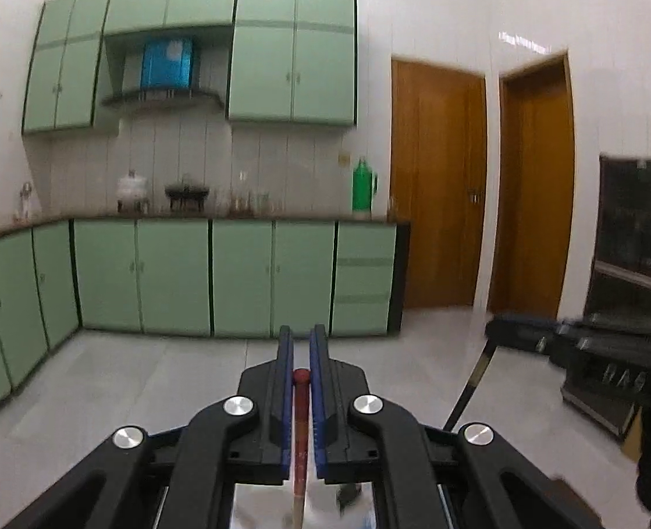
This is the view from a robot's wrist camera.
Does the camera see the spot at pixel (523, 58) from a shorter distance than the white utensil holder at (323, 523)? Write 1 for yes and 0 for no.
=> 0
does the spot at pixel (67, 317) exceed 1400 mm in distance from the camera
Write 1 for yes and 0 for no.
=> 1
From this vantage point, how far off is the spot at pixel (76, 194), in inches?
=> 88.3 in
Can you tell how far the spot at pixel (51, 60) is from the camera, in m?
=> 1.604 m
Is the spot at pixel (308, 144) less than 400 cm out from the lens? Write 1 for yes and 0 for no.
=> 1
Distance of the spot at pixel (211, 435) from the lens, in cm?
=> 6.8 cm
